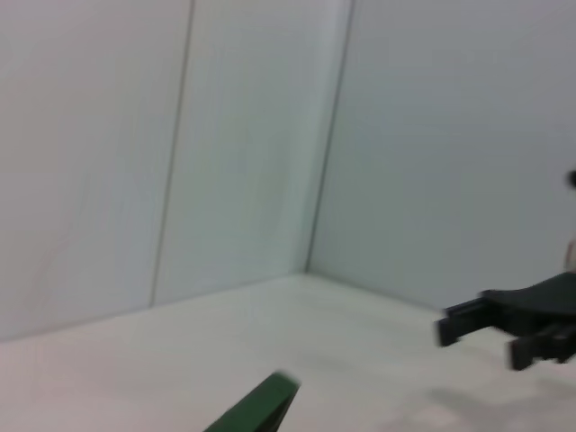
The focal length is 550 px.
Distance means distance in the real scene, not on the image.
### What's the straight distance from pixel (535,350) over to pixel (479,22)? A rough figure will do. Say it as you would aloud.
fifty-five centimetres

### So how far away from us is pixel (479,22) in this picture? A rough figure will do. Say it as you would aloud.
eighty centimetres

### Nearer to camera: pixel (13,291), or pixel (205,301)?
pixel (13,291)

### Pixel (310,52) vs pixel (535,350), which is nearer the lens?
pixel (535,350)

